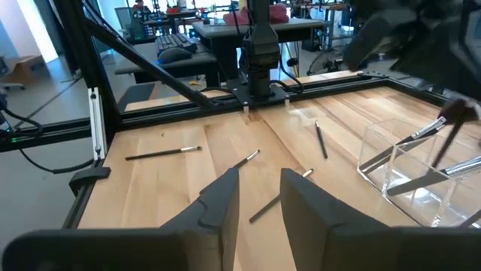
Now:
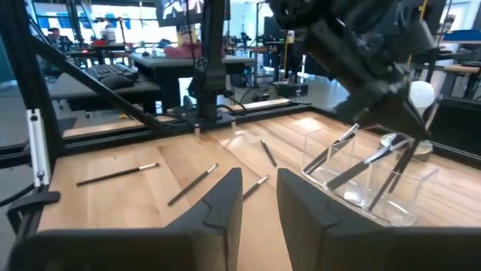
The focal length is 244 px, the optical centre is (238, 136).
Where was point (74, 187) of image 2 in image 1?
[123, 164]
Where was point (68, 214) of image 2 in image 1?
[112, 192]
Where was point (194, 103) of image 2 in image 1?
[246, 77]
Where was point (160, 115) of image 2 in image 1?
[214, 89]
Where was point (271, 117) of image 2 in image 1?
[334, 93]
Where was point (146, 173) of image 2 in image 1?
[187, 155]
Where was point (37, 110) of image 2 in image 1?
[95, 88]
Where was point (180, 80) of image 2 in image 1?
[238, 50]
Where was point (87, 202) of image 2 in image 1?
[130, 181]
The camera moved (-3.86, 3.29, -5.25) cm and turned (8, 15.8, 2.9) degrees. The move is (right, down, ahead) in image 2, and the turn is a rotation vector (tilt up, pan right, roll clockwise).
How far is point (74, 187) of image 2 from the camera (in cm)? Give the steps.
In image 1: (123, 164)
Lens distortion: small
Without the rotation = (123, 164) rotated by (-8, -15.8, -2.9) degrees = (23, 218)
Parallax in x = 23 − 74 = -51 px
Pixels from centre = 23 − 238 = -215 px
Depth = (focal length × move right − pixels from centre × move ahead) / parallax = (244 × (-3.86) − (-215) × (-5.25)) / (-51) = (-941.84 − 1128.75) / (-51) = -2070.59 / (-51) = 40.6 cm
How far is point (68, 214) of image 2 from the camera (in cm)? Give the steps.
In image 1: (112, 192)
Lens distortion: small
Without the rotation = (112, 192) rotated by (-8, -15.8, -2.9) degrees = (4, 257)
Parallax in x = 4 − 68 = -64 px
Pixels from centre = 4 − 238 = -234 px
Depth = (focal length × move right − pixels from centre × move ahead) / parallax = (244 × (-3.86) − (-234) × (-5.25)) / (-64) = (-941.84 − 1228.5) / (-64) = -2170.34 / (-64) = 33.9 cm
